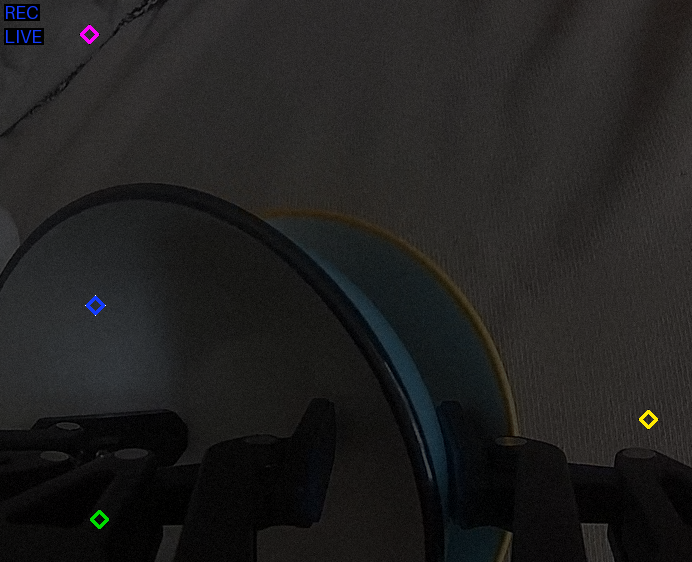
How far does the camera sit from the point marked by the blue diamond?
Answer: The camera depth at the point marked by the blue diamond is 153mm.
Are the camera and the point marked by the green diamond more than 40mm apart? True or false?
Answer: true
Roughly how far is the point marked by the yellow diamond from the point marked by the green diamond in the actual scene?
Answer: Straight-line distance, the point marked by the yellow diamond to the point marked by the green diamond: 170mm.
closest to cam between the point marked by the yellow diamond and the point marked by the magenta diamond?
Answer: Between the point marked by the yellow diamond and the point marked by the magenta diamond, the one closer to the camera is the point marked by the yellow diamond.
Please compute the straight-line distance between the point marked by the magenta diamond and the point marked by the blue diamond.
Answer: The direct distance between the point marked by the magenta diamond and the point marked by the blue diamond works out to 357mm.
